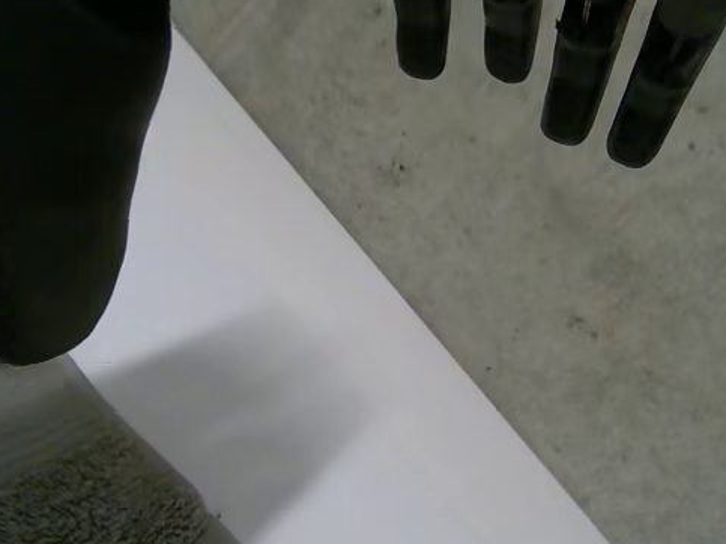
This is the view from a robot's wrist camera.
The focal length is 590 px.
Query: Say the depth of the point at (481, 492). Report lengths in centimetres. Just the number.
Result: 42.5
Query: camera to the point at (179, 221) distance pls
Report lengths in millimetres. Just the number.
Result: 388
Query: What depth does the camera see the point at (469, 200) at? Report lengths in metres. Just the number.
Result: 0.513
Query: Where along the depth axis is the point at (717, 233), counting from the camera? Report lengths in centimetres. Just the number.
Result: 44.4
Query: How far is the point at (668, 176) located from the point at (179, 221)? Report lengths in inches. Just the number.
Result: 14.3
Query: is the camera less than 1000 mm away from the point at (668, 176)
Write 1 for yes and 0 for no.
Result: 1
